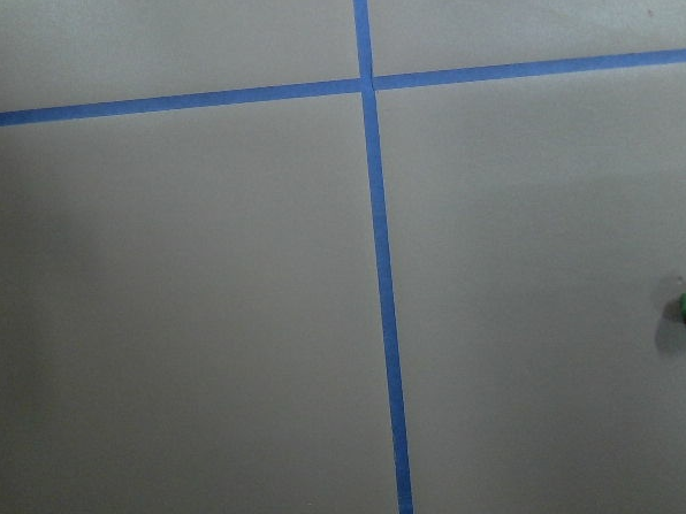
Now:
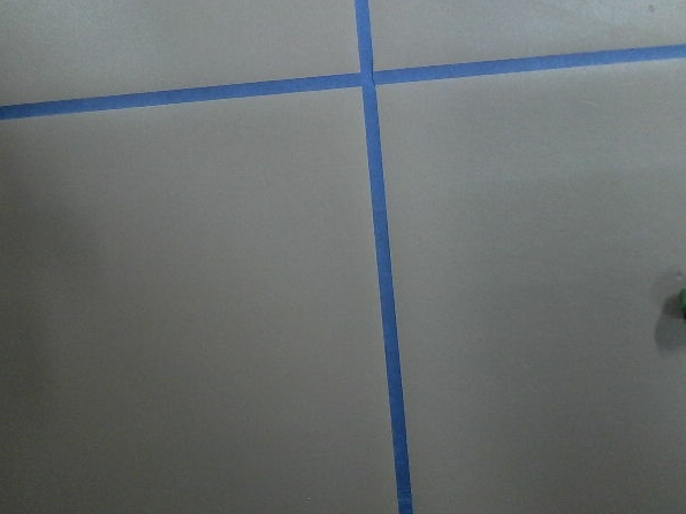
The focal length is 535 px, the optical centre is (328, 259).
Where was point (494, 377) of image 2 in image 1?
[494, 382]
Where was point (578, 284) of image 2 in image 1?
[578, 289]
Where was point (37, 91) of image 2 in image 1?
[36, 97]
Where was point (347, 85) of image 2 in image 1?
[346, 91]
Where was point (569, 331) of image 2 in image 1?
[569, 336]
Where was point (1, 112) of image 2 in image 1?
[1, 118]
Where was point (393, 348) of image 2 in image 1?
[393, 354]
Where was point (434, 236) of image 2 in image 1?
[434, 241]
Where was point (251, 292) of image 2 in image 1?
[251, 298]
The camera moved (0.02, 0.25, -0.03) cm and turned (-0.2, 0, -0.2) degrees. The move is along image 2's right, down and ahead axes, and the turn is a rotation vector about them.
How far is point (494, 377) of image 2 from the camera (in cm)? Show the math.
Match in image 1: (494, 382)
Lens distortion: small
With the camera's turn undone = (494, 382) rotated by (0.2, 0, 0.2) degrees = (493, 381)
Shift in y = 381 - 377 = 4 px, too small to triangulate
Estimated depth ~ 37.6 cm
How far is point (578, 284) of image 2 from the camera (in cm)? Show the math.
Match in image 1: (578, 289)
Lens distortion: small
With the camera's turn undone = (578, 289) rotated by (0.2, 0, 0.2) degrees = (578, 288)
Shift in y = 288 - 284 = 4 px, too small to triangulate
Estimated depth ~ 37.5 cm
